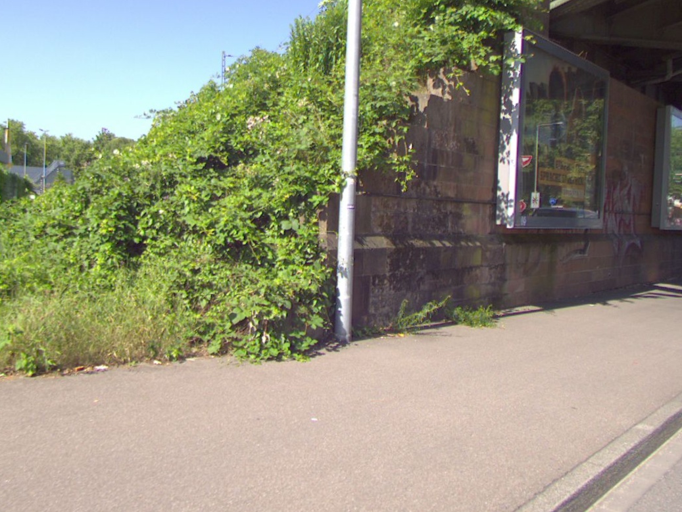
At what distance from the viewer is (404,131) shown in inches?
314

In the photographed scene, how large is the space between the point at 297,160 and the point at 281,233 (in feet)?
3.61

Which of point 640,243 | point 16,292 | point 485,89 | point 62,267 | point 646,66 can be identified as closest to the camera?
point 16,292

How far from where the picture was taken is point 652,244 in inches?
645

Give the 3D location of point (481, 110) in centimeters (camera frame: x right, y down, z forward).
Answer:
(194, -198, 956)

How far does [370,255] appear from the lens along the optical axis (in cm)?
744

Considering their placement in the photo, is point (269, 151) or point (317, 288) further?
point (269, 151)

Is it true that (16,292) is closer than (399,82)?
Yes

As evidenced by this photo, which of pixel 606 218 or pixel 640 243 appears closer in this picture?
pixel 606 218

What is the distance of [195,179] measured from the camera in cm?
794

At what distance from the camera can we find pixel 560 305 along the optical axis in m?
11.1

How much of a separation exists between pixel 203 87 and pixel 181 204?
6.28 meters

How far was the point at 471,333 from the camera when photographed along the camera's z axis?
25.8ft

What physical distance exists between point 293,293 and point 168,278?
1.38m

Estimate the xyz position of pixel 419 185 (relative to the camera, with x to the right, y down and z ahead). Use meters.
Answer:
(0.95, -0.86, 8.41)

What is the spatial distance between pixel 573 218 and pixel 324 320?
20.8 feet

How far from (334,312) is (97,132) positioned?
419 centimetres

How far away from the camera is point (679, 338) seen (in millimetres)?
8631

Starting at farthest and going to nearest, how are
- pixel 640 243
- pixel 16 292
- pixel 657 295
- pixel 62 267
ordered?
1. pixel 640 243
2. pixel 657 295
3. pixel 62 267
4. pixel 16 292

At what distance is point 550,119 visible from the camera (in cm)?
1075

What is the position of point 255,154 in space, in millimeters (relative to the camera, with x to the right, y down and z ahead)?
(-1140, -1285, 8545)

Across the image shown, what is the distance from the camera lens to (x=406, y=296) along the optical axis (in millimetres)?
8091

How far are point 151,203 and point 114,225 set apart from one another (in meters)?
0.76
